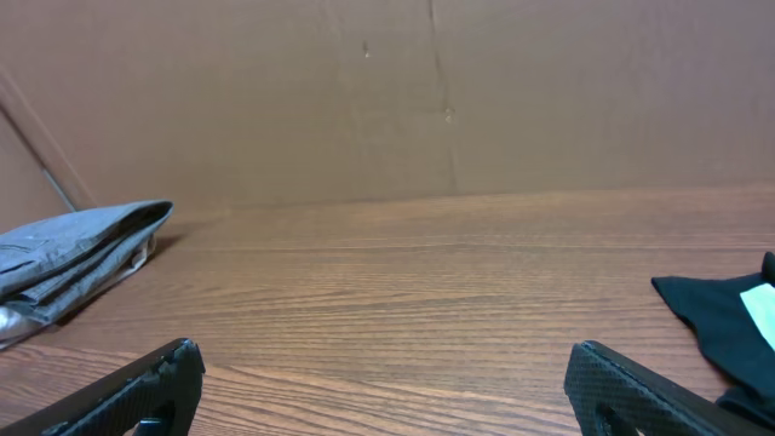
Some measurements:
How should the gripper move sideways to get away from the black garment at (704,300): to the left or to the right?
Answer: left
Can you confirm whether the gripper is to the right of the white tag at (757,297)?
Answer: no
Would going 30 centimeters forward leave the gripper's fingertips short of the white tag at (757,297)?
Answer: no
